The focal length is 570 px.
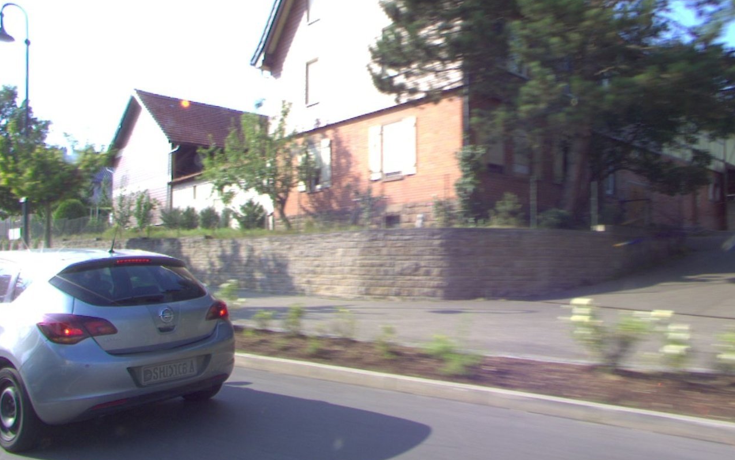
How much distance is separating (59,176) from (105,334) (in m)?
11.6

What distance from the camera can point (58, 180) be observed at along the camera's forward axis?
1270 cm

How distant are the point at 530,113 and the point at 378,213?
25.7ft

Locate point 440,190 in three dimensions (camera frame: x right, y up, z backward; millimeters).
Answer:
(2146, 1088, -16316)

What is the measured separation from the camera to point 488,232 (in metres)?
13.2

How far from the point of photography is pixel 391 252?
1384cm

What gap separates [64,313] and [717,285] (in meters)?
12.9

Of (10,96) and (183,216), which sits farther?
(183,216)

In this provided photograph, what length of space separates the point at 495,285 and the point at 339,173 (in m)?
8.65

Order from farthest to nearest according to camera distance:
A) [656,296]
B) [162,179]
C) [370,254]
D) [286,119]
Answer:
1. [162,179]
2. [286,119]
3. [370,254]
4. [656,296]

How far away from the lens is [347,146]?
782 inches

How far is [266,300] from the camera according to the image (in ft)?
46.8

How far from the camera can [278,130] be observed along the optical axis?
21.5m

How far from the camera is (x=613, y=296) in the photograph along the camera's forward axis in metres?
12.0

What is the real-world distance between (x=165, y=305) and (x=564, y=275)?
10919 mm

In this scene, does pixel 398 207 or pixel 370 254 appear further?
pixel 398 207

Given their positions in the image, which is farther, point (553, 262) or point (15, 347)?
point (553, 262)

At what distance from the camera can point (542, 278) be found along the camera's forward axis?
13155mm

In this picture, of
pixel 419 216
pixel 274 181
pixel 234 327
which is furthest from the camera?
pixel 274 181

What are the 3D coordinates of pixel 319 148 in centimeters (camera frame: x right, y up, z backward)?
(-173, 289, -2113)

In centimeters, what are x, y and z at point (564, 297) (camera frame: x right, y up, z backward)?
(453, -149, -1261)

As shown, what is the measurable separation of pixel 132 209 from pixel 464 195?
27.0m

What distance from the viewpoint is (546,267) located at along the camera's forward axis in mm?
13202
